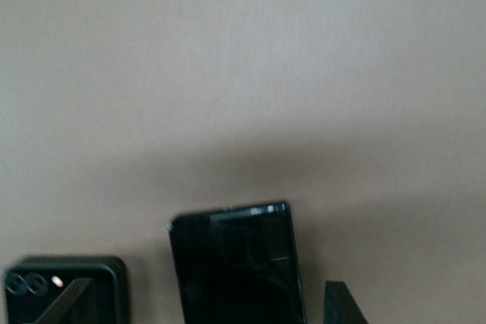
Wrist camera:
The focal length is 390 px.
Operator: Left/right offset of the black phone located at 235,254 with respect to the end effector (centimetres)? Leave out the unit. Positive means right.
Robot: 1.0
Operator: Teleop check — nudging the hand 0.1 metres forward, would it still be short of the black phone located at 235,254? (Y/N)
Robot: N
